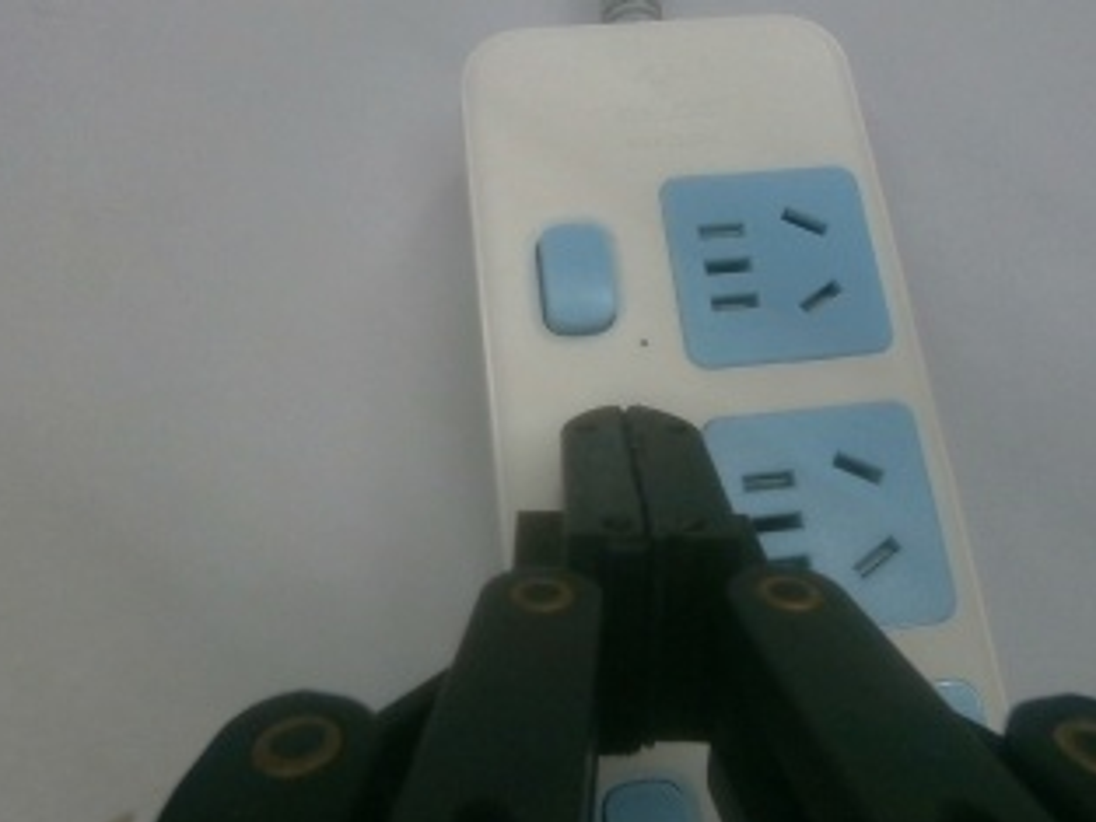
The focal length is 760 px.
### With x counting up from the image's left edge, would assigning the blue switch's x to the socket by mistake give an x that is too large or too small?
too small

### Of the two upright gridlines in a rule-of-thirds overlay, which one, right or left, is closer to the socket?
right

